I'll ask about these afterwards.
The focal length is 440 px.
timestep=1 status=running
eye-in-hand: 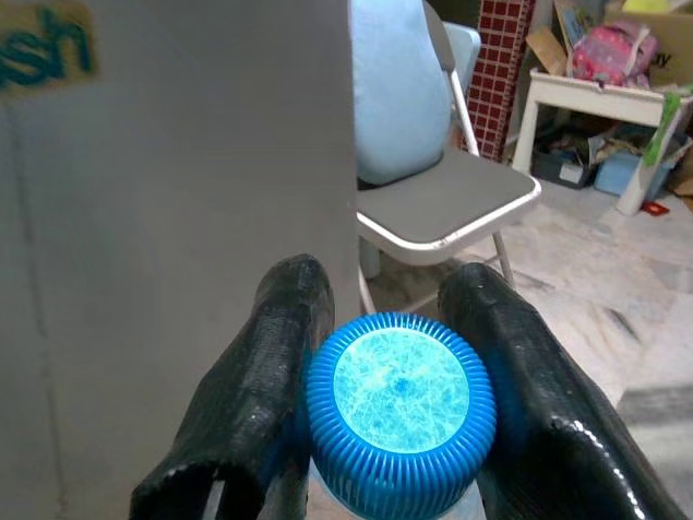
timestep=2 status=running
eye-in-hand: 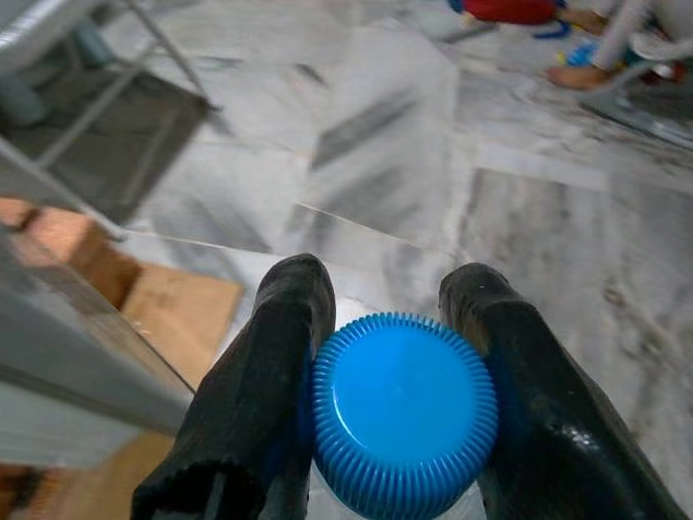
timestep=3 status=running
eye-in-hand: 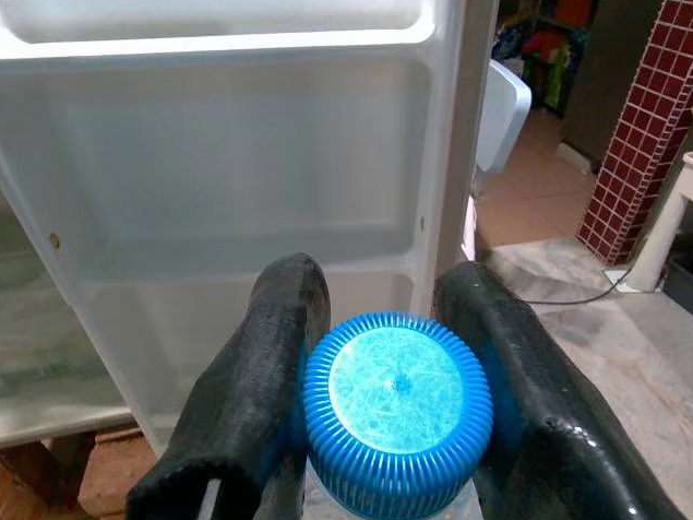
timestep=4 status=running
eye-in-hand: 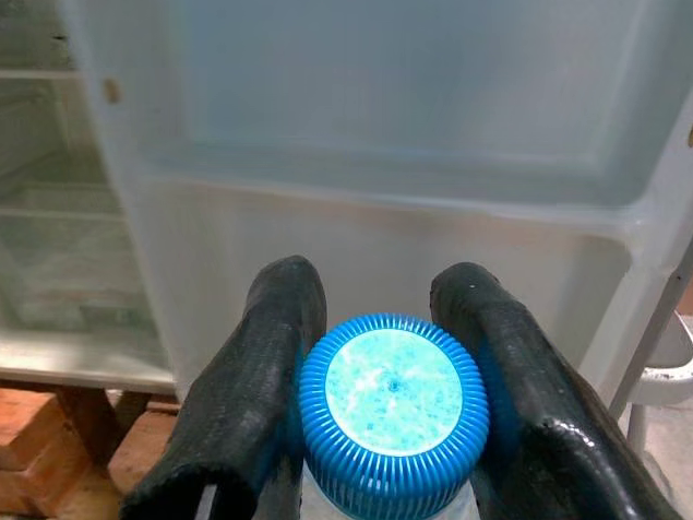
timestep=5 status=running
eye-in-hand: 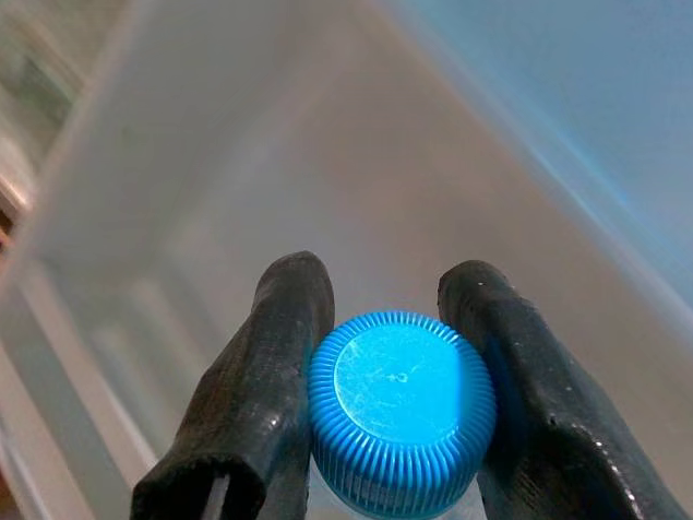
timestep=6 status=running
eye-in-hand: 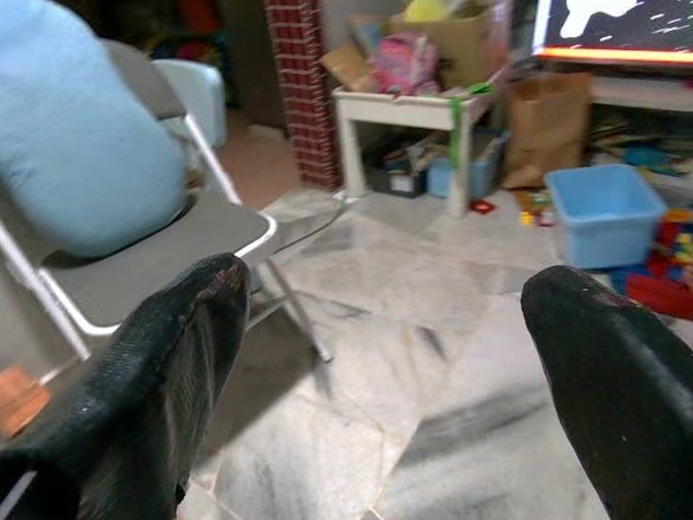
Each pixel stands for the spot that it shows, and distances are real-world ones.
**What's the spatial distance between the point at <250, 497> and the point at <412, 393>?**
Straight line: 40.3 centimeters.

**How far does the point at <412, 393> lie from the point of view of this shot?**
I'd say 100.9 centimeters.

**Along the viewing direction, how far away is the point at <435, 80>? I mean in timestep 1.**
About 94.5 centimeters from the camera.

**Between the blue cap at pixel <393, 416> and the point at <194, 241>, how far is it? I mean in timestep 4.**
Somewhere around 33.0 centimeters.

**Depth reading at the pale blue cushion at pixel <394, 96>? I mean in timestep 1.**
Approximately 89.8 centimeters.

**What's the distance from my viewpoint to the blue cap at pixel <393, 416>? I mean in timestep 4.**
Roughly 6.6 centimeters from the viewpoint.

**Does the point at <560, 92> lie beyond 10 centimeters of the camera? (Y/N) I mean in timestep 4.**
Y

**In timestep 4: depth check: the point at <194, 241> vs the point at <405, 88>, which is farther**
The point at <194, 241> is further.

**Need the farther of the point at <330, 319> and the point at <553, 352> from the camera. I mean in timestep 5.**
The point at <330, 319> is deeper.

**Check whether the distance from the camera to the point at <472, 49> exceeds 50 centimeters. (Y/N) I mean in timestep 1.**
Y

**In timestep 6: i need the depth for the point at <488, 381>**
It's about 100.9 centimeters away.

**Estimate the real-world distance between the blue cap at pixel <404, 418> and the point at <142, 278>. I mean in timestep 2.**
Close to 92.7 centimeters.

